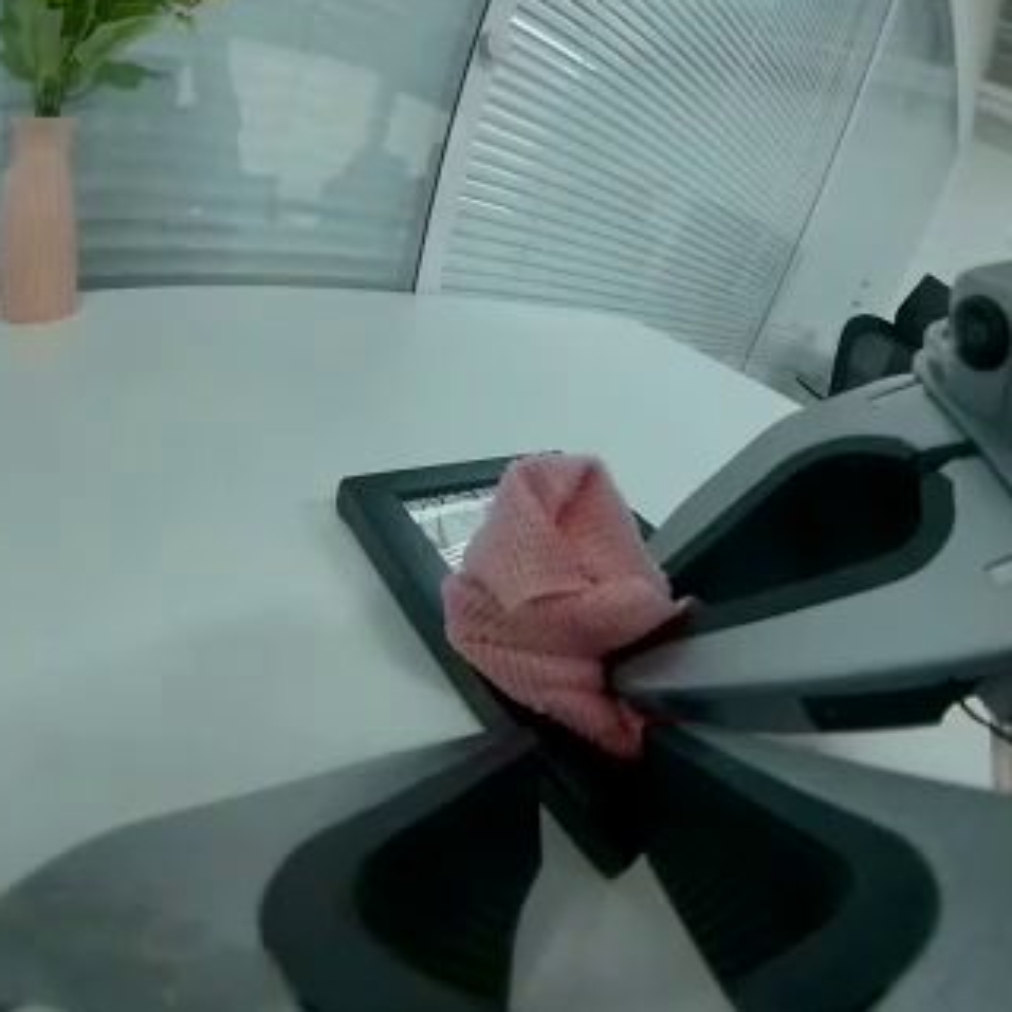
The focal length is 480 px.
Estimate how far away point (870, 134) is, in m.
1.152
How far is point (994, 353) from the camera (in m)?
0.101
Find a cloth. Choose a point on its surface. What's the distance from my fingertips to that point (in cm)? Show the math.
Where the fingertips would meet: at (607, 694), depth ≈ 11.0 cm
Cloth: at (553, 588), depth ≈ 11.2 cm
Forward = object depth - fingertip depth = 11.2 - 11.0 = 0.2 cm
Right of the fingertips ≈ -1.3 cm
Down from the fingertips ≈ -2.6 cm
Distance = sqrt(forward^2 + right^2 + down^2) = sqrt(0.2^2 + (-1.3)^2 + (-2.6)^2) = 2.9 cm
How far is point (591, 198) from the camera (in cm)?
62.1
